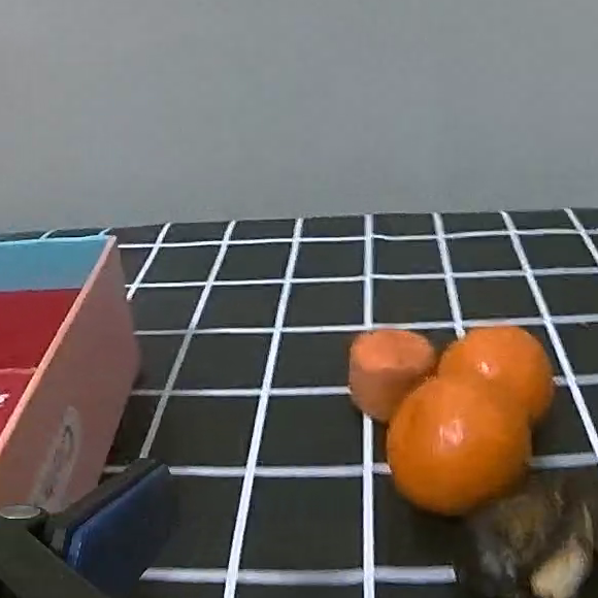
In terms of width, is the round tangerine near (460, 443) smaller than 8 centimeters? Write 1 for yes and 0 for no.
1
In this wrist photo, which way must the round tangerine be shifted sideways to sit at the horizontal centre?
left
